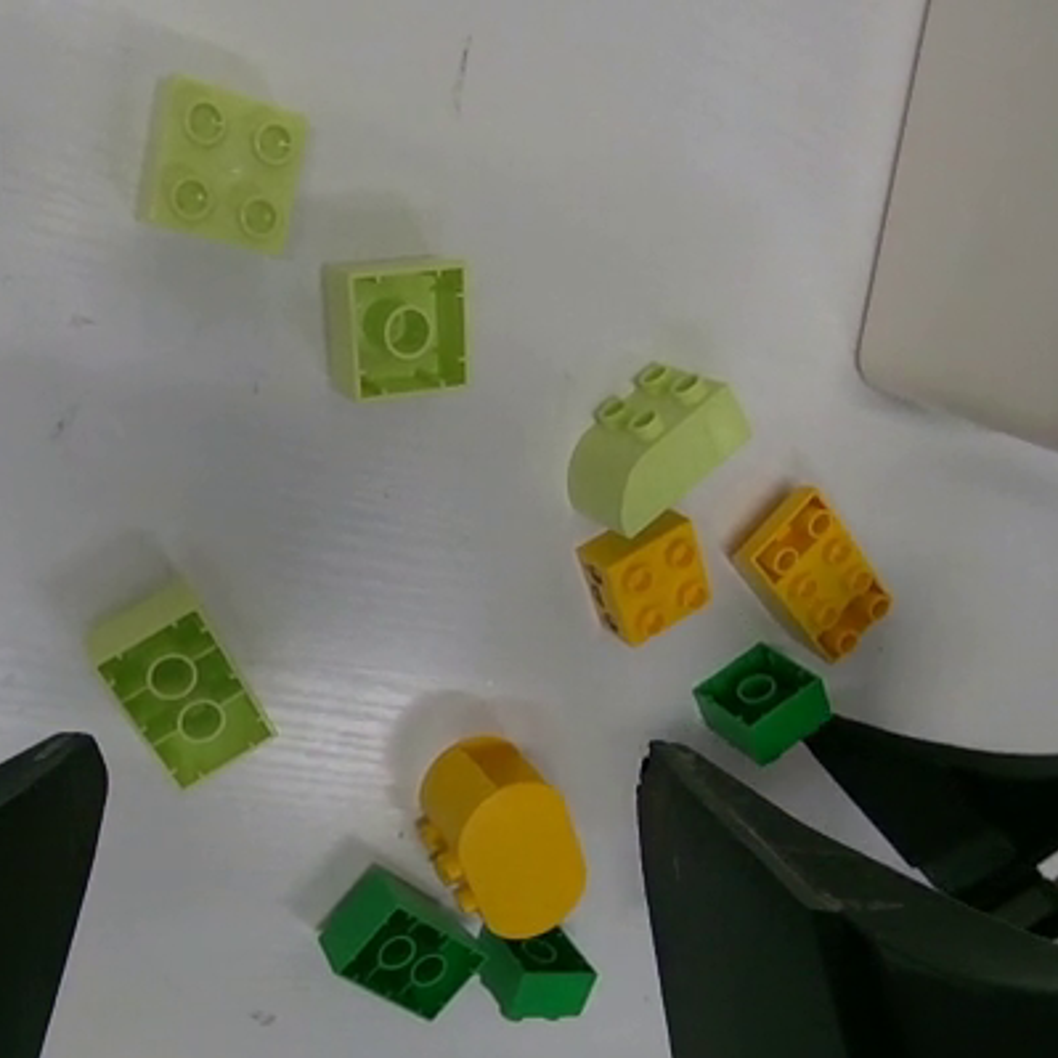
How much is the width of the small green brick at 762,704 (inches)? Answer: 1.4
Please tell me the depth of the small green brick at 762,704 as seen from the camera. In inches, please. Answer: 13.9
